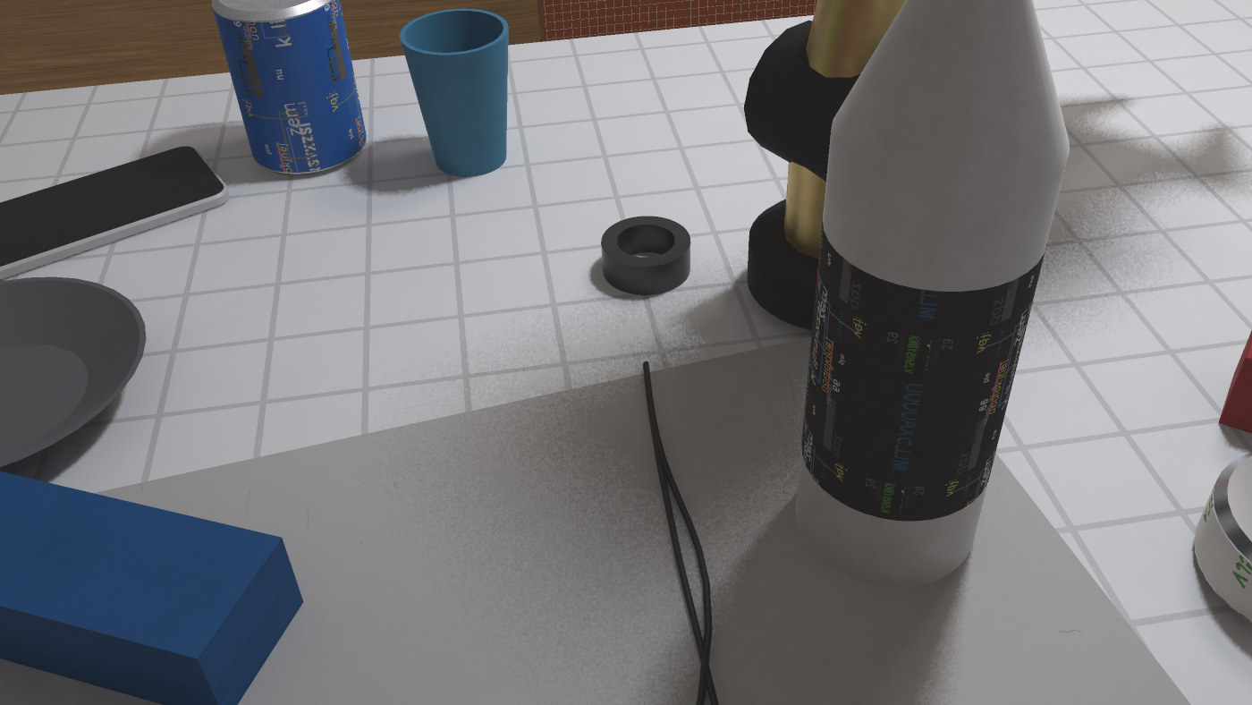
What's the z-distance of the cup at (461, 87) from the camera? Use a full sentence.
Measured from the camera, the cup at (461, 87) is 681 mm away.
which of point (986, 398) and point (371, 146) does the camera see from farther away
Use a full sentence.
Of point (986, 398) and point (371, 146), the one with the larger depth is point (371, 146).
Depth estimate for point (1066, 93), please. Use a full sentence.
The camera is separated from point (1066, 93) by 788 mm.
